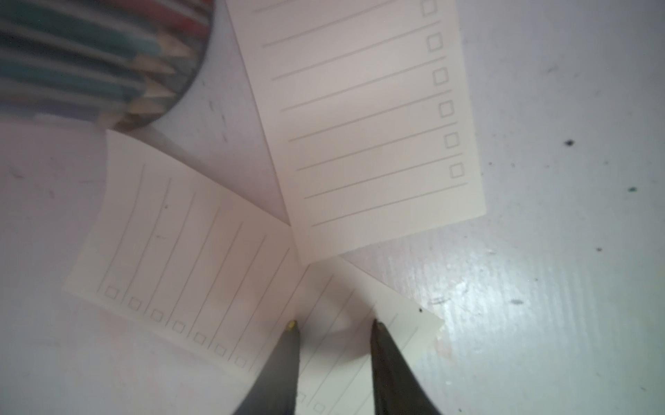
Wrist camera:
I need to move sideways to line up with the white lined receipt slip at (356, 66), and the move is 0.8 cm to the right.
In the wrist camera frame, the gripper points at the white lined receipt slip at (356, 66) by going up.
